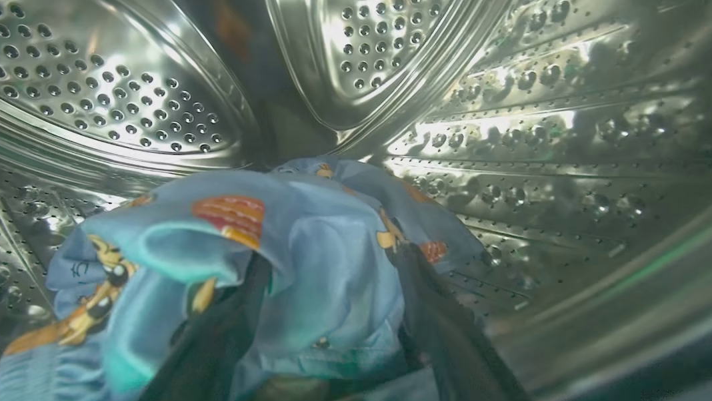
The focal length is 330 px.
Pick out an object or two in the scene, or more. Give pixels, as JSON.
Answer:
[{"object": "clothes", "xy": [315, 276]}]

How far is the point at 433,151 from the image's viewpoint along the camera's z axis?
0.807 feet

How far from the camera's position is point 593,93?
0.539 ft

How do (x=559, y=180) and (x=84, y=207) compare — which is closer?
(x=559, y=180)

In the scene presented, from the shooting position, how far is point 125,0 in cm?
19.0

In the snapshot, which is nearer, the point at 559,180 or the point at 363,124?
the point at 559,180

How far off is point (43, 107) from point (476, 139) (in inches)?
12.01

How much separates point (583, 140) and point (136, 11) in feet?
0.894

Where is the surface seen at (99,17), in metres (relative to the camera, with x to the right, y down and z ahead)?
(-0.165, -0.118, 0.194)

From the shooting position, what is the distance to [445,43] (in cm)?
23.7

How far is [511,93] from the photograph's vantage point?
204mm

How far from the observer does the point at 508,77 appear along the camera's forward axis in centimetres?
20.7

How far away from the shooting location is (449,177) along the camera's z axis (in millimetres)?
231

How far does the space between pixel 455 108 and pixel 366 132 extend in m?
0.073

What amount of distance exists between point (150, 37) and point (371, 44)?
0.153m

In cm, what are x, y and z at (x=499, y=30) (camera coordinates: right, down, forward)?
(9.4, -11.1, 21.2)

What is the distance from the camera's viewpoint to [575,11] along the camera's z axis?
0.175 metres

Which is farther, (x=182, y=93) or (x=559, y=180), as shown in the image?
(x=182, y=93)
